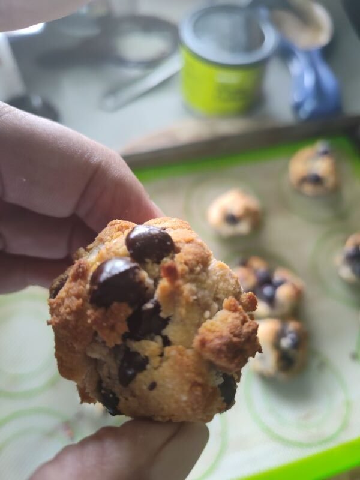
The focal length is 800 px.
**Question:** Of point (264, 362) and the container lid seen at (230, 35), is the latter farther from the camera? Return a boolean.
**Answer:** true

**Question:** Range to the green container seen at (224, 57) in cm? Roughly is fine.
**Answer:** About 78 cm.

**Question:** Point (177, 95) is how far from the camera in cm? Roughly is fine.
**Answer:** About 85 cm.

